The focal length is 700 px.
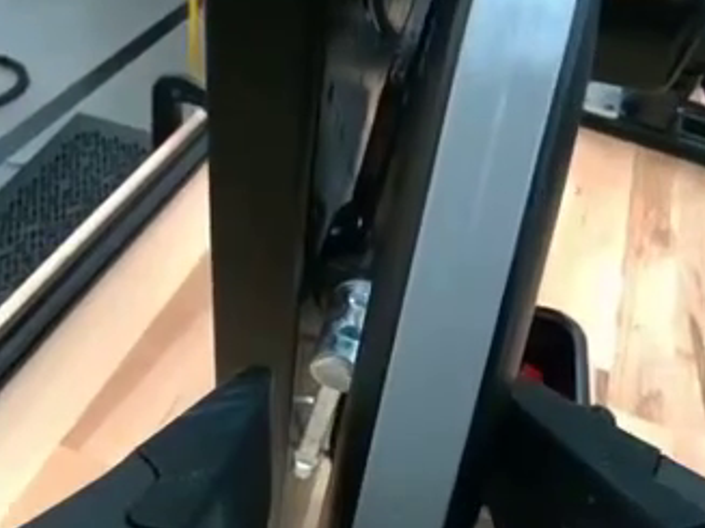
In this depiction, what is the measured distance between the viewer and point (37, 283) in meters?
0.460

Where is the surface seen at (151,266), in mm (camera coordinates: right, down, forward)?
(-148, 2, 508)

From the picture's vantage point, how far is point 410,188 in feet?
0.262

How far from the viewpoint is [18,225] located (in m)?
0.826

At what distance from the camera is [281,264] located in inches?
5.38

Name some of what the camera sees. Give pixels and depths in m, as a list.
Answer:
- grey bar clamp (460, 251): 0.077 m

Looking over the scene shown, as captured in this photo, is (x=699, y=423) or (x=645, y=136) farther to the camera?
(x=645, y=136)

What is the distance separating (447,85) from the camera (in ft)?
0.259

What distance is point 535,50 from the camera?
78 millimetres

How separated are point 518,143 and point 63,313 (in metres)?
0.444

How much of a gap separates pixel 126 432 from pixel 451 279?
1.236ft

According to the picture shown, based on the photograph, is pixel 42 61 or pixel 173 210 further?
pixel 42 61

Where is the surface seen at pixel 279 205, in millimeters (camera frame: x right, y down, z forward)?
(-14, -11, 128)

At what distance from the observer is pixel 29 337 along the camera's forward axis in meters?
0.435

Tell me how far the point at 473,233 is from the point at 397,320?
13 mm

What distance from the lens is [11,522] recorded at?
36.2cm

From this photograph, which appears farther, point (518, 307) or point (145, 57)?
point (145, 57)

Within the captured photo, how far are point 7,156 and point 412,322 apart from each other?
75.41 inches
